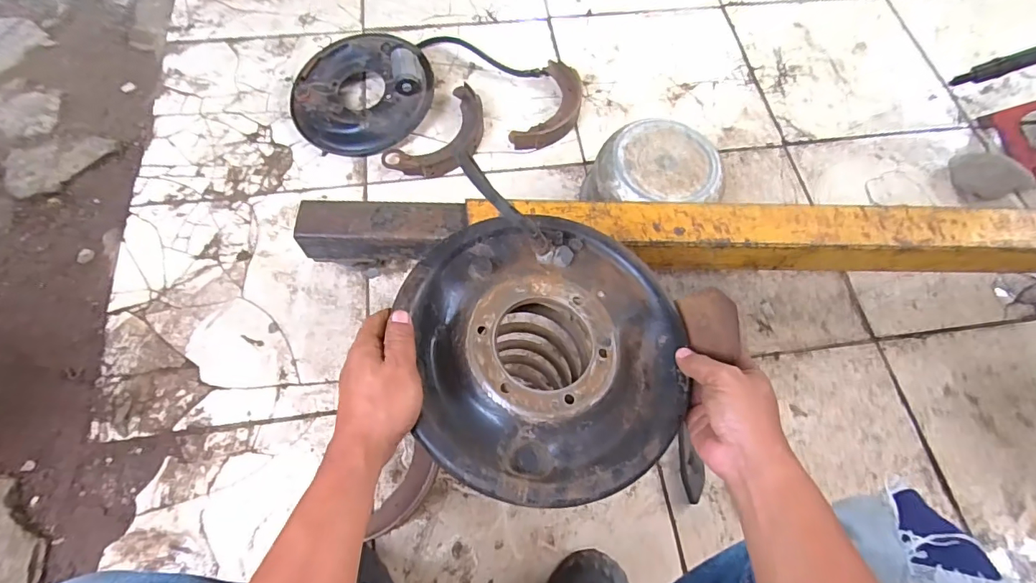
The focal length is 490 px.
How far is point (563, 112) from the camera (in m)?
0.93
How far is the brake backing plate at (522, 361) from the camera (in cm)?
44.6
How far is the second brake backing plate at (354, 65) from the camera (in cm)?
92.5
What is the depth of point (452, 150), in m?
0.89
